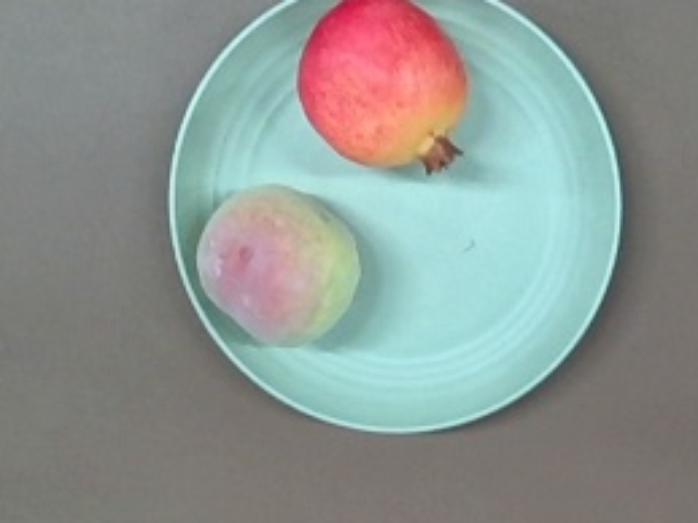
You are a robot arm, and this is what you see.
### As a diptych made by cutting this image in two, which panel omits the part of the plate located at (489,254), left or right?
left

### If the camera can't move and both are equally far away, which of the fruit located at (381,66) or the plate located at (489,254) would need a more wide-angle setting to fill the picture?
the plate

